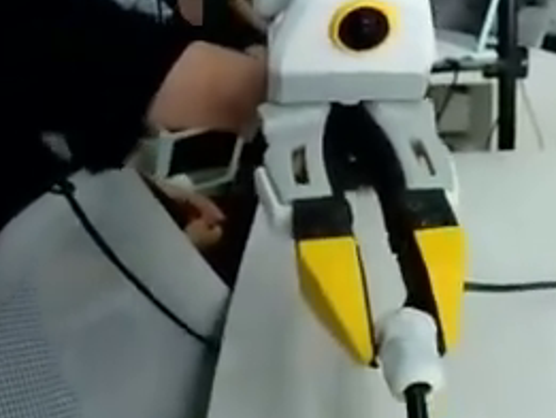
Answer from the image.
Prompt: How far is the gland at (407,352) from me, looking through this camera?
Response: It's roughly 13.3 centimeters from the lens.

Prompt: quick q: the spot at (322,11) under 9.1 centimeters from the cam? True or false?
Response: false

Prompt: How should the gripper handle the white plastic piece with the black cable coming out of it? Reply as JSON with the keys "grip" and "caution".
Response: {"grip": "Hold the white piece gently but firmly by its sides", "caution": "Avoid pulling or sharply bending the black cable"}

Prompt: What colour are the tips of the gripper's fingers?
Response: The tips of the gripper's fingers are yellow.

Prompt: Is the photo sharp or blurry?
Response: The photo is rather soft and blurry, with little fine detail.

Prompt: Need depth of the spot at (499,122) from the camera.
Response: I'd estimate 74.4 centimeters.

